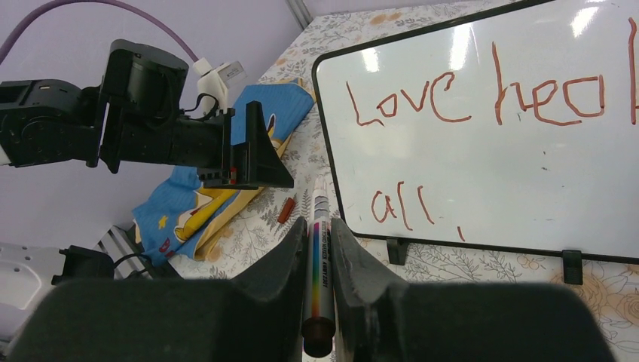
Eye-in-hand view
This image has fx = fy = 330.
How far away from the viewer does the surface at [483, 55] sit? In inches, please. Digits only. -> 10.2
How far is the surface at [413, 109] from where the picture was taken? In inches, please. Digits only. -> 12.0
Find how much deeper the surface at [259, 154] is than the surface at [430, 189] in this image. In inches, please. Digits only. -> 3.0
